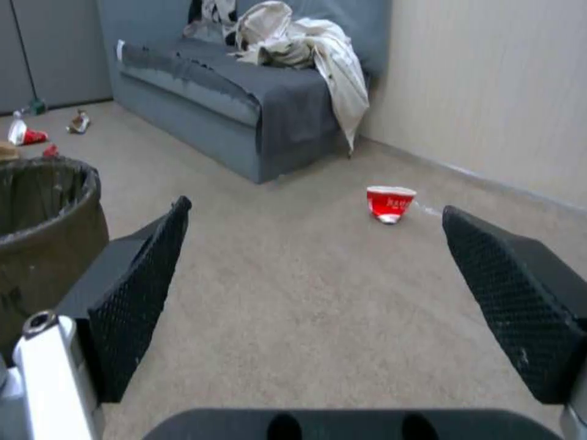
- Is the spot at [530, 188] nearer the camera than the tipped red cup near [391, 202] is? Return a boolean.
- False
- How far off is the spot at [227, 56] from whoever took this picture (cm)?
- 135.7 cm.
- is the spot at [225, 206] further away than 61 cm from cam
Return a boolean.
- True
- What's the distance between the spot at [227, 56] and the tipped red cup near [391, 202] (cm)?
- 90.3 cm.
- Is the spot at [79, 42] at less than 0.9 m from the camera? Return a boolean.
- False
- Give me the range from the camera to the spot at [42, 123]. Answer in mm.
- 1537 mm.
